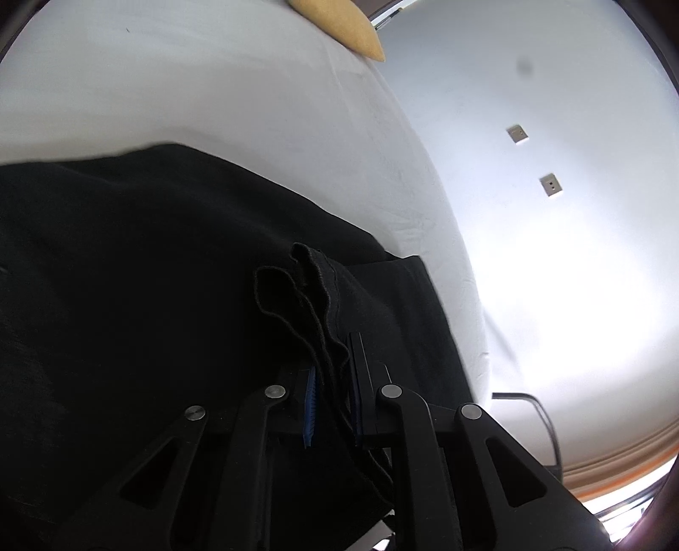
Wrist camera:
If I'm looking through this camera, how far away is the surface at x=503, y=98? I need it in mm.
Somewhere near 984 mm.
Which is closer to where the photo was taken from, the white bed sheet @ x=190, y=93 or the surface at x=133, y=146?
The surface at x=133, y=146 is in front.
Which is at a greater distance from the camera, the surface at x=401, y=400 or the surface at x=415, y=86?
The surface at x=415, y=86, I'd say.
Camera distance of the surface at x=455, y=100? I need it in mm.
The depth is 1179 mm.
